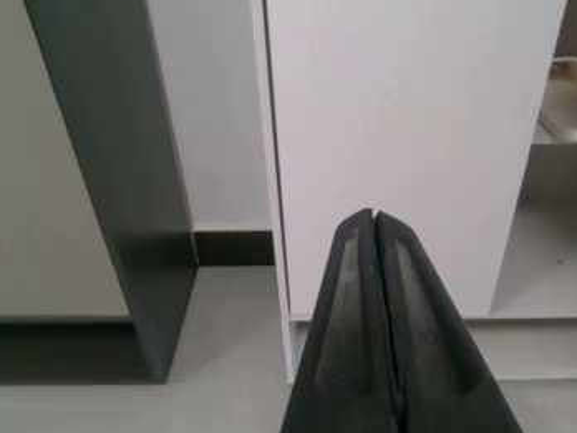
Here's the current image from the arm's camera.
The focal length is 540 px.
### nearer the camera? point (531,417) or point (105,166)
point (105,166)

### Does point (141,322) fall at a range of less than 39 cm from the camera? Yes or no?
no

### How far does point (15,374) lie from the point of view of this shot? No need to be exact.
about 71 cm

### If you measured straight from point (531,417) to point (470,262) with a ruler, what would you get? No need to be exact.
about 24 cm

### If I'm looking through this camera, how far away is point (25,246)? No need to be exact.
about 57 cm

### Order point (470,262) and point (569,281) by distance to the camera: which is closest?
point (470,262)

